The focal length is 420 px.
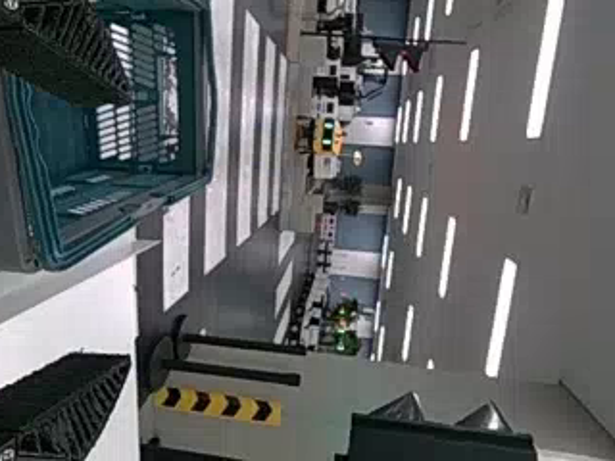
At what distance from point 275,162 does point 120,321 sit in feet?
17.654

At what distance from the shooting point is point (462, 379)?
298.6 centimetres

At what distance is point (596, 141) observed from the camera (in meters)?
2.888

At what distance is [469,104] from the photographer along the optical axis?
598.2 centimetres

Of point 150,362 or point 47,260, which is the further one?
point 150,362

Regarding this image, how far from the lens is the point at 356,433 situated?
171.0cm

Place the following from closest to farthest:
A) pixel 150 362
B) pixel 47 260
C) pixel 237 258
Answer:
pixel 47 260 < pixel 150 362 < pixel 237 258

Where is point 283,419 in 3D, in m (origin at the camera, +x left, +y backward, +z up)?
(0.144, -2.441, -1.113)

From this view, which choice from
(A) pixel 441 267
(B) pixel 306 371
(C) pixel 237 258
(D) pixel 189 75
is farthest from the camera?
(A) pixel 441 267

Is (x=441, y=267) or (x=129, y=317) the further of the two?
(x=441, y=267)

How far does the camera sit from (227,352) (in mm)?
3097

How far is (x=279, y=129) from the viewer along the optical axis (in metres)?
5.877

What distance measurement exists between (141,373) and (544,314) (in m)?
3.002

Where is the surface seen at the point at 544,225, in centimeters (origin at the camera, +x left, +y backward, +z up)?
(-194.4, -349.6, 4.0)

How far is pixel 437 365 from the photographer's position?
6.405 m

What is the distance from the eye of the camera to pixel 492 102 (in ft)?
16.620

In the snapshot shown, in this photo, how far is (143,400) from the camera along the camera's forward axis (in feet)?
7.805

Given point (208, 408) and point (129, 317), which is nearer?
point (129, 317)

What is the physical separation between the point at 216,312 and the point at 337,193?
8.539 meters

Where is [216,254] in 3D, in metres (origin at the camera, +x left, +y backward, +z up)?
(0.780, -3.520, -0.204)

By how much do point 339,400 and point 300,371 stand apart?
395 millimetres

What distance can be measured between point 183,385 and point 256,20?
349.3cm

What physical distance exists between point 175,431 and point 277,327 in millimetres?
4924
